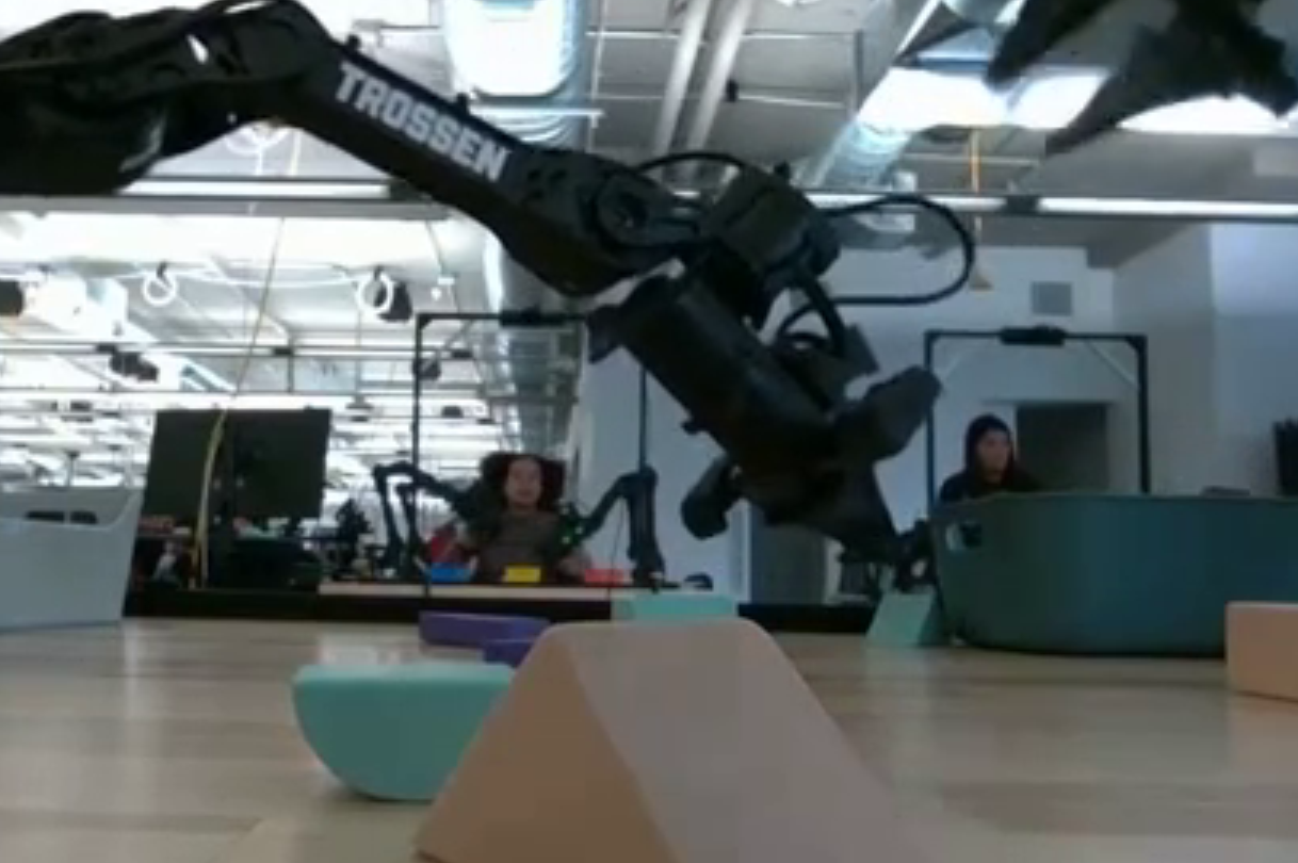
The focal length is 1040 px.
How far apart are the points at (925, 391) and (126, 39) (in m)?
0.40
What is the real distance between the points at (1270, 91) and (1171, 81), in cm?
4.3
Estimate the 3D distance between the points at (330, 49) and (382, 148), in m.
0.05
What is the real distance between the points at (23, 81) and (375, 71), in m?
0.16
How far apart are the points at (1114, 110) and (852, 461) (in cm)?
20.5
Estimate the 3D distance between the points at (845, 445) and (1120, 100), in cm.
20.7
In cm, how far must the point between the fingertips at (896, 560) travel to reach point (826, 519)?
6.1
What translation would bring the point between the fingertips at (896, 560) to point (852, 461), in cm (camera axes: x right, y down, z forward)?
-5.0, -5.6, -8.0
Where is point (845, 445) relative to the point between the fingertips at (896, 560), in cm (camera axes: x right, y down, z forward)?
-5.4, -6.4, -8.3
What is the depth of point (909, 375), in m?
0.51
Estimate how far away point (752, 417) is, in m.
0.56
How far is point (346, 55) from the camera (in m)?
0.50
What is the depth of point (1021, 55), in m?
0.47
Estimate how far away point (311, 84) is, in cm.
49.6
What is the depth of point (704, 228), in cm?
54.6
